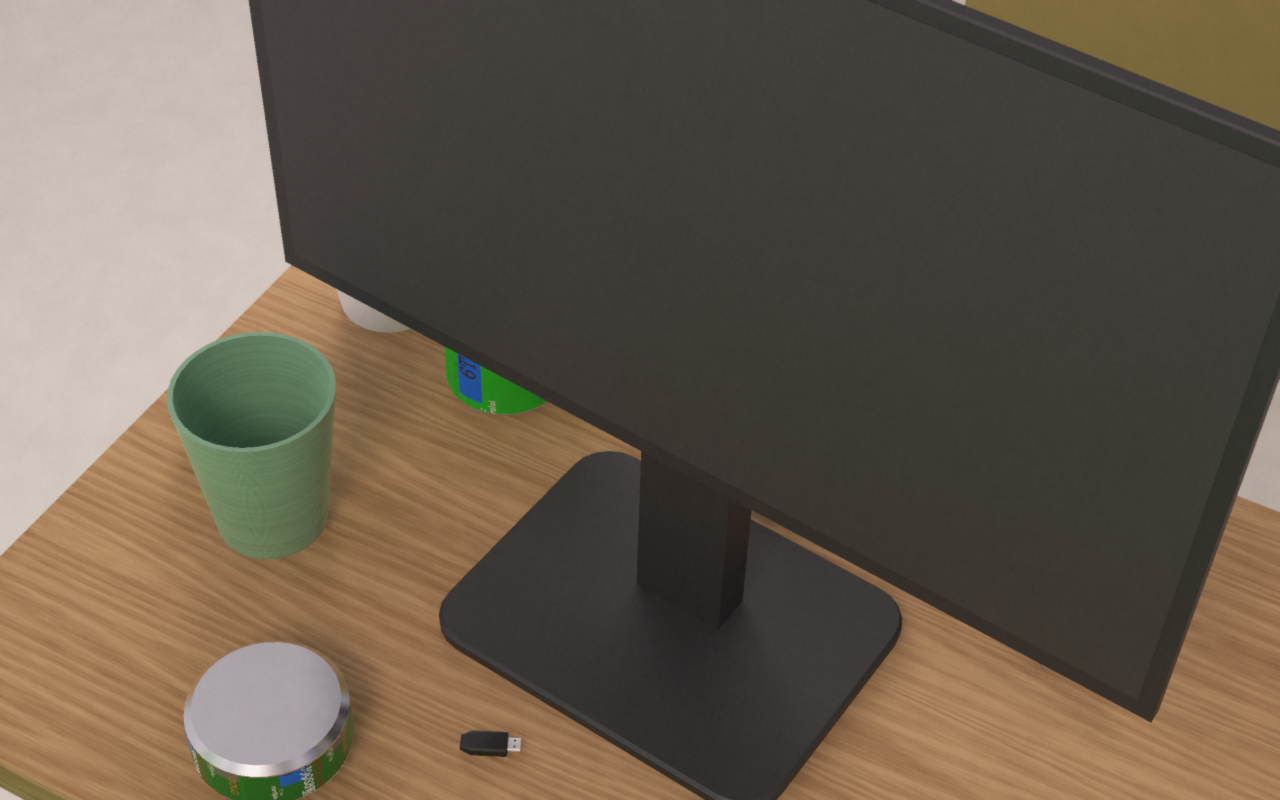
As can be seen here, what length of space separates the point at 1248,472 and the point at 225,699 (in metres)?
1.647

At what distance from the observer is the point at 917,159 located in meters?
0.794

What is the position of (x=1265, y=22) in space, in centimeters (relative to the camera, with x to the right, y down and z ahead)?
(70.1, -42.3, 224.2)

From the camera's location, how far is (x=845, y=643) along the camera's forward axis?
109.8 cm

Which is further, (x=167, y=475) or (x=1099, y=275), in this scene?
(x=167, y=475)

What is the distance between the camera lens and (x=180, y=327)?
251.0 centimetres

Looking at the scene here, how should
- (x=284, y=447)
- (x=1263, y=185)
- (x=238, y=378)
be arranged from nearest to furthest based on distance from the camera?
(x=1263, y=185)
(x=284, y=447)
(x=238, y=378)

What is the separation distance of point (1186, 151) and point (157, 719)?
0.627 meters

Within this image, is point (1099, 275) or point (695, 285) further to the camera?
point (695, 285)

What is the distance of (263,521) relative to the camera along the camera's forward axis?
1.111m

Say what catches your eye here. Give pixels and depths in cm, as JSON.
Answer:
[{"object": "monitor", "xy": [800, 335], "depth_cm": 89.9}, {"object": "can", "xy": [269, 722], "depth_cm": 102.4}]

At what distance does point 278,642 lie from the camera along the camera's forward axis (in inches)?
41.68

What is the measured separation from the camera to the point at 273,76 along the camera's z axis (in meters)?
1.018

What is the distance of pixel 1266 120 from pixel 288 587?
1.571 meters

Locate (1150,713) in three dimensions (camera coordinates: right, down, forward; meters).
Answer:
(0.233, 0.143, 0.914)

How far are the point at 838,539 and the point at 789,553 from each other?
0.170 metres

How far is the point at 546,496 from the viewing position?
1.167 metres

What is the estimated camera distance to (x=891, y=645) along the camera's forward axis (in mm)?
1100
